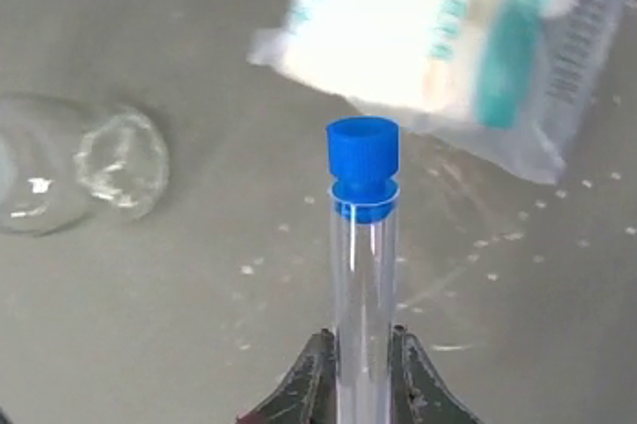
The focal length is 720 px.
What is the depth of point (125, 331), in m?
0.285
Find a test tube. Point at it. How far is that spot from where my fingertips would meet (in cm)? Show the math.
Where the fingertips would meet: at (367, 351), depth ≈ 14.9 cm
Test tube: at (362, 142), depth ≈ 12.1 cm
Forward = object depth - fingertip depth = 12.1 - 14.9 = -2.8 cm
Right of the fingertips ≈ 0.0 cm
Down from the fingertips ≈ -3.9 cm
Total distance = √(forward² + right² + down²) = √((-2.8)² + 0.0² + (-3.9)²) = 4.8 cm
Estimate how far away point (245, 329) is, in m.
0.268
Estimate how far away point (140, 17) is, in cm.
26.4
